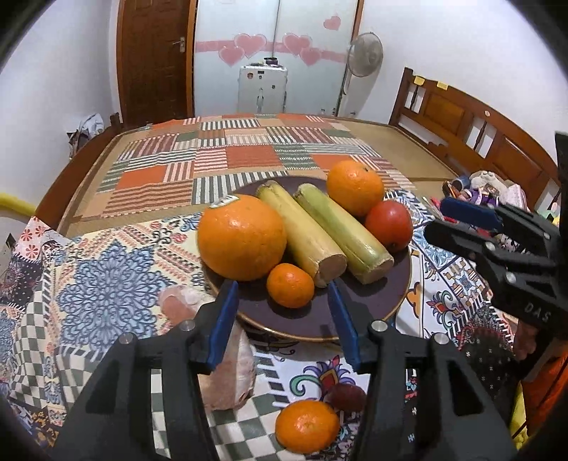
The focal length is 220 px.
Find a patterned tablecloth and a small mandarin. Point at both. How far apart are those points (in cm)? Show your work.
Patterned tablecloth: at (107, 284), depth ~ 15.4 cm
Small mandarin: at (290, 284), depth ~ 13.8 cm
Difference in the image plane ~ 17.7 cm
Depth difference = 15.4 - 13.8 = 1.6 cm
Total distance = sqrt(difference in the image plane**2 + depth difference**2) = sqrt(17.7**2 + 1.6**2) = 17.8 cm
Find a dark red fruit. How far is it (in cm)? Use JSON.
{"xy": [346, 397], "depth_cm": 10.3}
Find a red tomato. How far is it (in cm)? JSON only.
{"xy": [389, 225], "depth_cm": 17.3}
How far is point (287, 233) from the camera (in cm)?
17.5
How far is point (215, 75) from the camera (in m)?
1.490
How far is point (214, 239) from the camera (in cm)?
13.5
